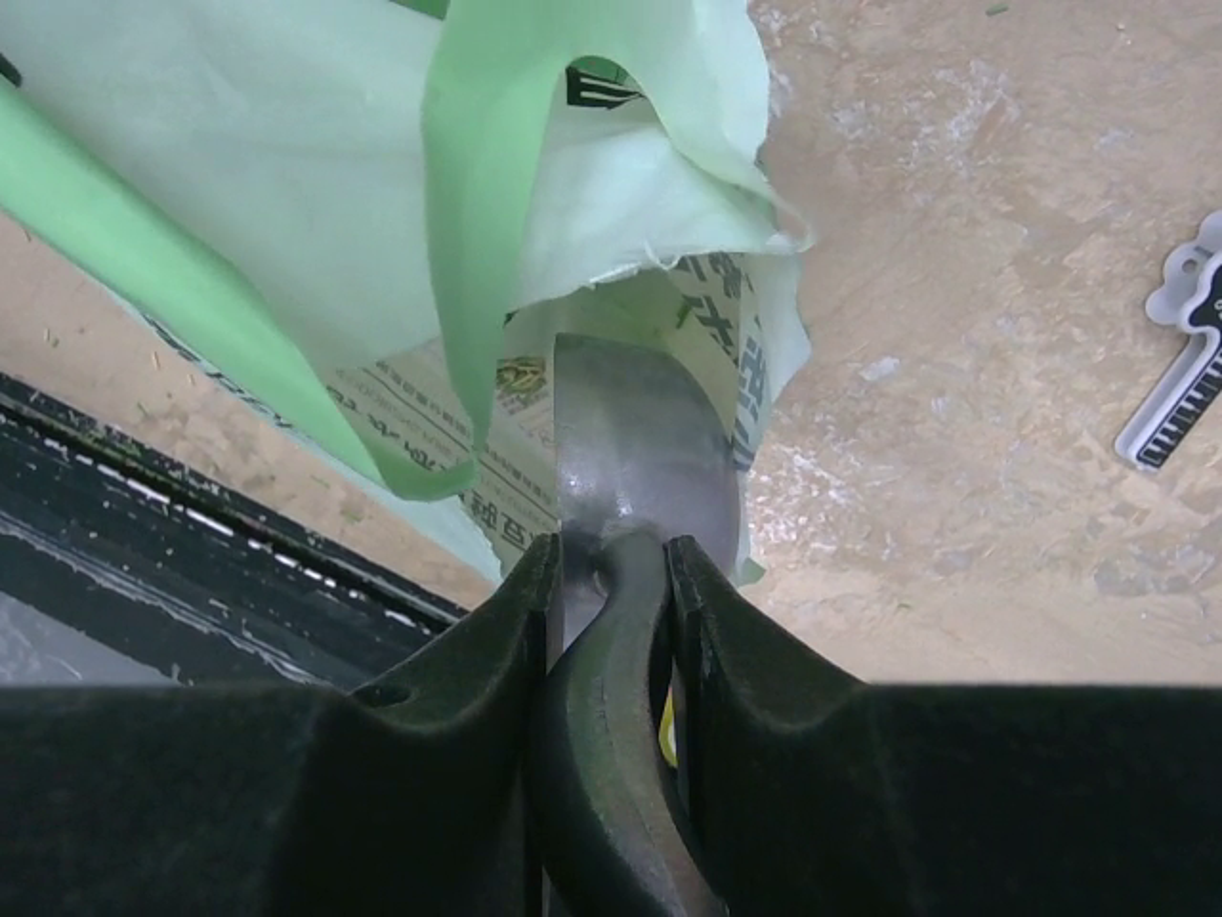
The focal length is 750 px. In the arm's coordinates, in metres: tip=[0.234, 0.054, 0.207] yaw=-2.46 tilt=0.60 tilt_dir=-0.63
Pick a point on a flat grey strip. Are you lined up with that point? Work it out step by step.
Flat grey strip: at (631, 440)
Where the gripper would land if it went straight down: (697, 369)
Gap right in the picture ≈ 0.003 m
Gap up in the picture ≈ 0.022 m, after correcting for the viewing angle (in raw pixels, the point is below the landing spot)
Picture right, in the arm's axes = (cos(yaw), sin(yaw)) = (cos(-2.46), sin(-2.46)) = (-0.777, -0.630)
Picture up, in the arm's axes = (-sin(yaw), cos(yaw)) = (0.630, -0.777)
Move = gap right × picture right + gap up × picture up = 0.003 × (-0.777, -0.630) + 0.022 × (0.630, -0.777) = (0.012, -0.019) m
New position = tip + move = (0.234, 0.054) + (0.012, -0.019) = (0.246, 0.035) m
Length of the move = √(0.012² + (-0.019)²) = 0.022 m
Lined up (within 0.02 m)? 0.022 ≥ 0.02, so no
